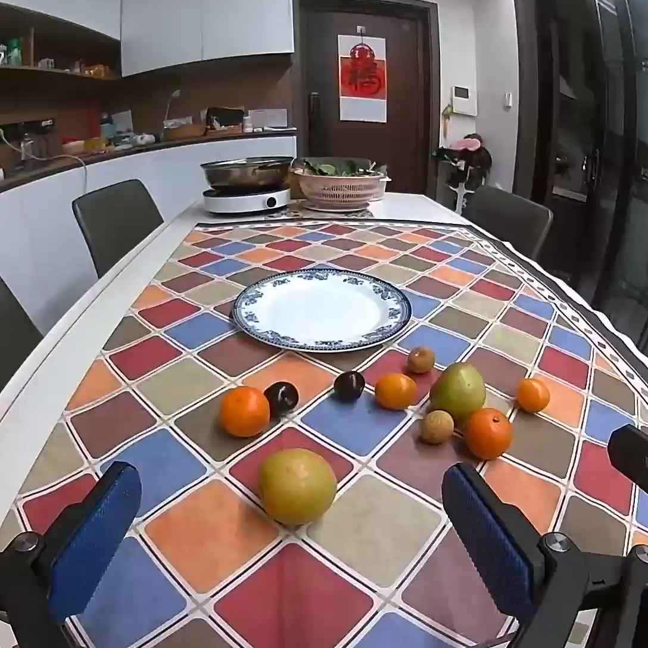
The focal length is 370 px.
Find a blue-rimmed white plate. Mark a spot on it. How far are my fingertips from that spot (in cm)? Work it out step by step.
Where the fingertips would meet: at (291, 456), depth ≈ 13.1 cm
Blue-rimmed white plate: at (322, 310), depth ≈ 45.3 cm
Forward = object depth - fingertip depth = 45.3 - 13.1 = 32.2 cm
Right of the fingertips ≈ 3.9 cm
Down from the fingertips ≈ -9.9 cm
Distance = sqrt(forward^2 + right^2 + down^2) = sqrt(32.2^2 + 3.9^2 + (-9.9)^2) = 33.9 cm
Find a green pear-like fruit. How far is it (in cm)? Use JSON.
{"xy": [457, 392], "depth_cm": 26.6}
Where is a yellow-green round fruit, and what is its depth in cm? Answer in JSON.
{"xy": [297, 485], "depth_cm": 20.1}
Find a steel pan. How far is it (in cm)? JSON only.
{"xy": [246, 186], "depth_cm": 88.5}
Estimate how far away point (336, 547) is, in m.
0.206
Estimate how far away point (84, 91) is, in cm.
151.6
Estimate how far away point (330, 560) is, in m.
0.198
